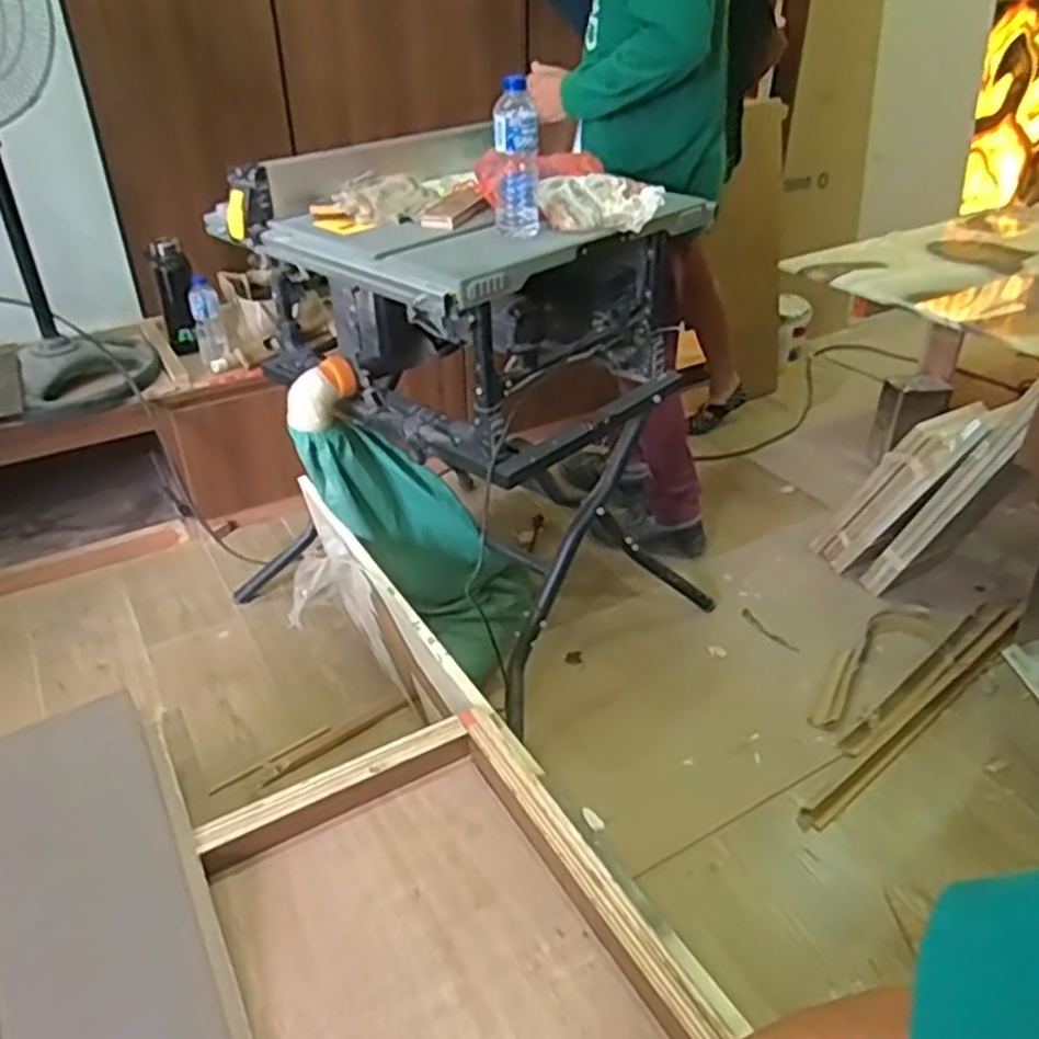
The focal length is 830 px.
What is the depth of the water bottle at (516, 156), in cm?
115.7
